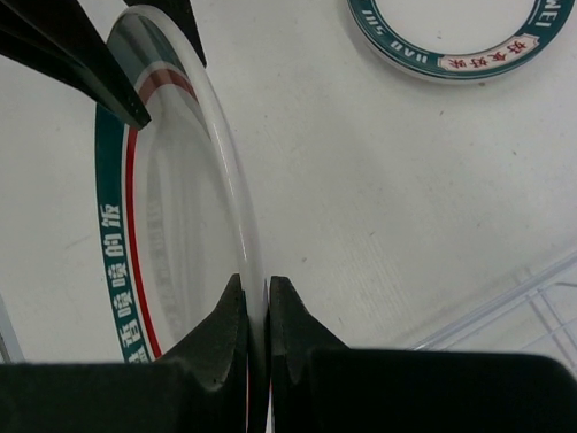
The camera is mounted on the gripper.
(1) depth of pixel <15, 207>
Solution: 41.2 cm
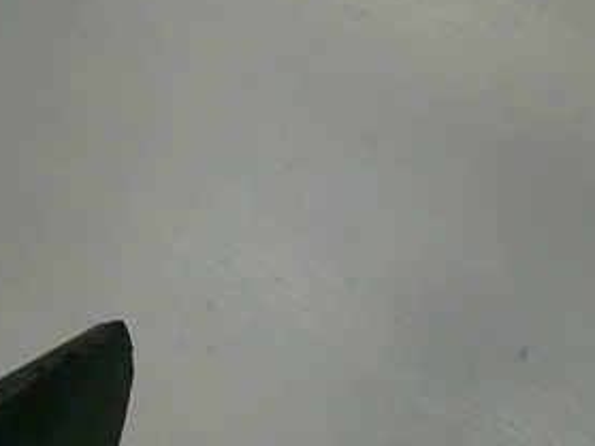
(2) depth of pixel <24, 227>
Solution: 43.1 cm
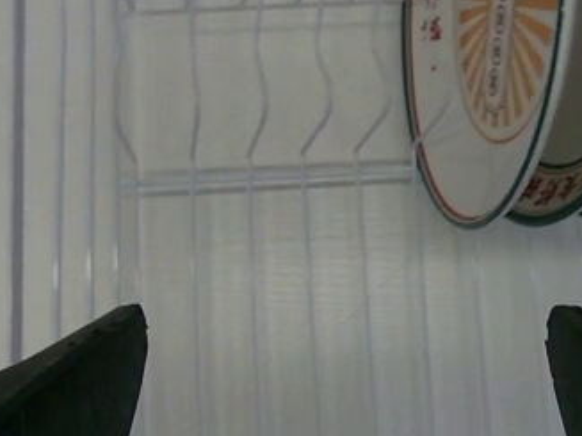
(3) depth of pixel <520, 356>
Solution: 38.1 cm
